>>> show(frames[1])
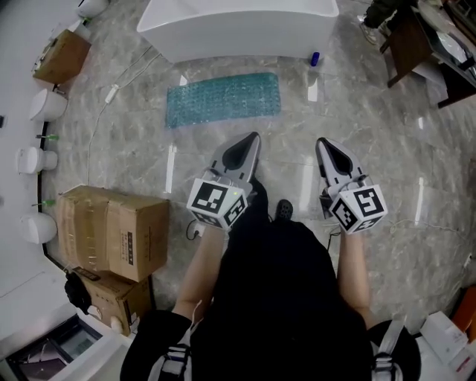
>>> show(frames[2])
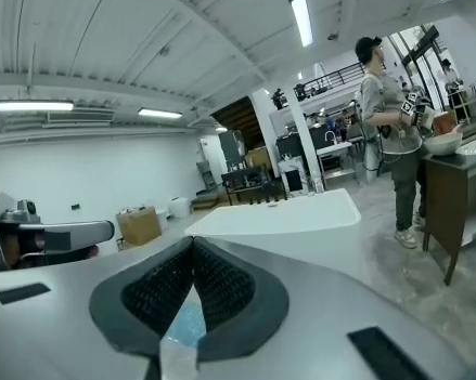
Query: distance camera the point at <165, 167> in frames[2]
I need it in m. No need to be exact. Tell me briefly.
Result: Looks like 4.3 metres.
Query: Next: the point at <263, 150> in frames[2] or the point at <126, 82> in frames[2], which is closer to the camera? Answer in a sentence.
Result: Pretty sure it's the point at <126, 82> in frames[2].
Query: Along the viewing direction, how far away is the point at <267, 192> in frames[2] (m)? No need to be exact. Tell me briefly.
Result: Maybe 3.9 metres.
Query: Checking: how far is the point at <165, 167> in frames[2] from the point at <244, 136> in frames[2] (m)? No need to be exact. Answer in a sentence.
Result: My estimate is 2.9 metres.
